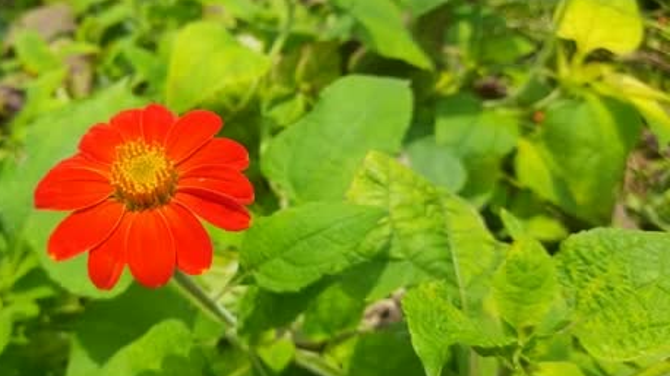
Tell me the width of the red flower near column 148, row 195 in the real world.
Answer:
around 6.1 centimetres
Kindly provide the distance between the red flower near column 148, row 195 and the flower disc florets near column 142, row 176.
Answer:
around 0.6 centimetres
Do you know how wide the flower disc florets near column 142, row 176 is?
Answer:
around 2.0 centimetres
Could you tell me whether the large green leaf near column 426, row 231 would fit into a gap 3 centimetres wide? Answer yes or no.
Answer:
no
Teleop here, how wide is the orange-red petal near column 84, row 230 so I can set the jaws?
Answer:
around 1.1 centimetres
